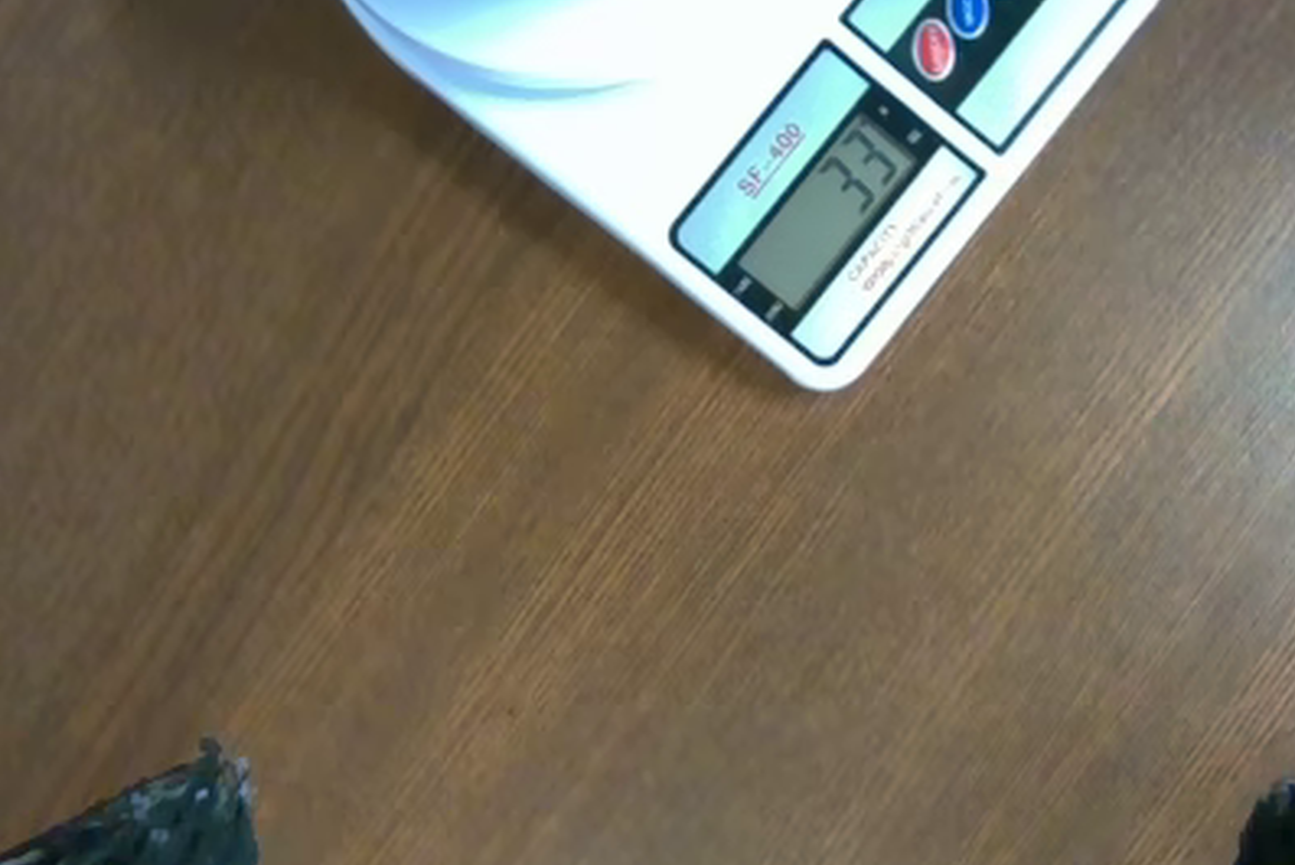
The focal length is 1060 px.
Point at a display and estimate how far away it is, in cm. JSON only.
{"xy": [866, 164], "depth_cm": 28.0}
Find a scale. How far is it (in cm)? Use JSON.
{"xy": [784, 86], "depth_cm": 27.8}
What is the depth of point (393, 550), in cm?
29.8
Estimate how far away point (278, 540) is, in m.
0.299
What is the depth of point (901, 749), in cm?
29.1
